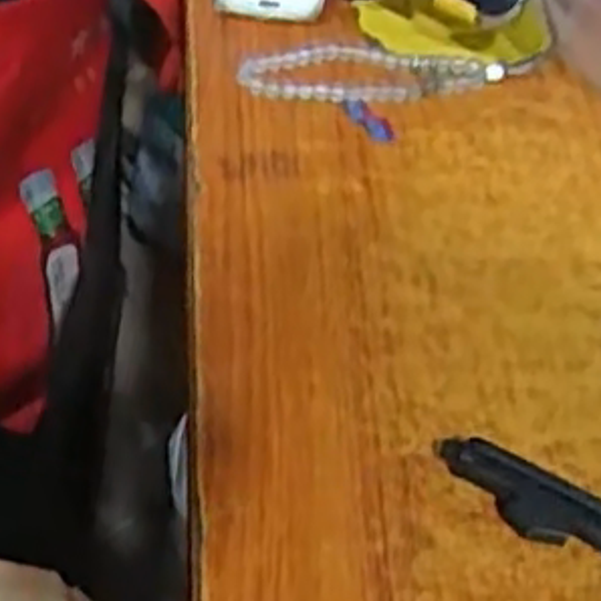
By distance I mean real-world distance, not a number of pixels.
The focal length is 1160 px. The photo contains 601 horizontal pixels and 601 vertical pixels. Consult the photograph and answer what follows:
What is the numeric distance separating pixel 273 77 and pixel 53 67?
0.188 m

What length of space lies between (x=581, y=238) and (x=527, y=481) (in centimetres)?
13.8

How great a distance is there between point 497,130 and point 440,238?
0.244 ft

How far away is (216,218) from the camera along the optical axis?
443 millimetres

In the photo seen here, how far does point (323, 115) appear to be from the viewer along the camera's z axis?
498 mm

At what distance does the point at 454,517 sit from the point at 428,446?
0.087 feet

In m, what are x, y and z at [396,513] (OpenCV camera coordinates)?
(0.029, 0.065, 0.353)

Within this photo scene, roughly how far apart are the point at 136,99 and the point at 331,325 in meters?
1.074

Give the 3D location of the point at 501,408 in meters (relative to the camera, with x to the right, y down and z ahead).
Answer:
(0.067, 0.036, 0.390)

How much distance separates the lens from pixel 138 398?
52.43 inches

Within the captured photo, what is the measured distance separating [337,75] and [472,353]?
0.527 ft

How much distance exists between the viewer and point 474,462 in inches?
14.09

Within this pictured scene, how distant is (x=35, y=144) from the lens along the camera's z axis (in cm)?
66.8

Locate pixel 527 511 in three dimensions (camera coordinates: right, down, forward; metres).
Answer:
(0.069, 0.064, 0.351)

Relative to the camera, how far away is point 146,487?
1101 mm

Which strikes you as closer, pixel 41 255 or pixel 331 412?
pixel 331 412

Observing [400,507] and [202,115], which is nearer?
[400,507]

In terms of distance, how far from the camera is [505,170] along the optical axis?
48.4cm

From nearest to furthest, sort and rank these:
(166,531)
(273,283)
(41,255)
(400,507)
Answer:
(400,507)
(273,283)
(41,255)
(166,531)

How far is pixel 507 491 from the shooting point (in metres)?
0.354

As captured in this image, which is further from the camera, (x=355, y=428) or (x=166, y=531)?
(x=166, y=531)

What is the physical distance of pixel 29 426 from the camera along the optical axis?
76.9cm

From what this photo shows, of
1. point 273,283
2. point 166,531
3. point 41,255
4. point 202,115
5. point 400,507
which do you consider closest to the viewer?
point 400,507
